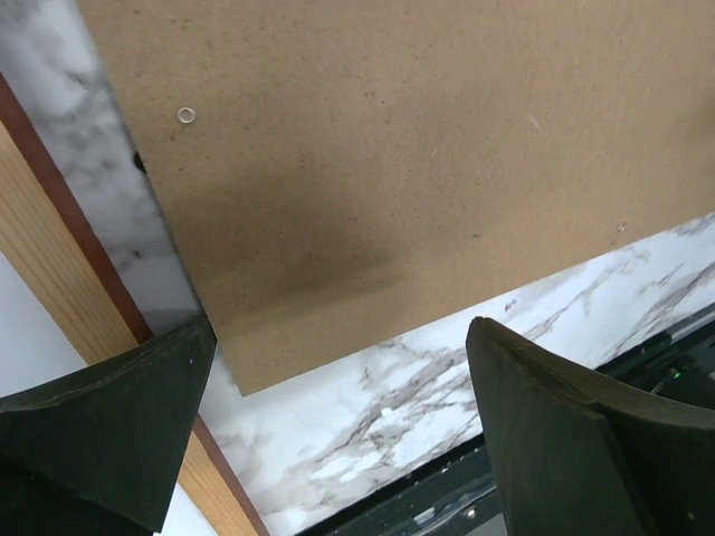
<question>What's the camera depth reading for point 503,467, in centimeters?</question>
<answer>roughly 11.4 cm</answer>
<question>Let me know the depth of point 75,145. Give it in centimeters.</question>
<answer>roughly 10.8 cm</answer>
<question>Checking: how far is point 419,347 from point 503,467, in centimeters?</question>
<answer>roughly 9.6 cm</answer>
<question>what depth is point 323,194 at
Give it in centimeters.</question>
<answer>roughly 14.3 cm</answer>
<question>how far away is point 419,347 from the camera in this shot
Give it in centimeters.</question>
<answer>roughly 20.9 cm</answer>
<question>the camera and point 618,166 less than 9 cm apart? (yes/no)</question>
<answer>no</answer>
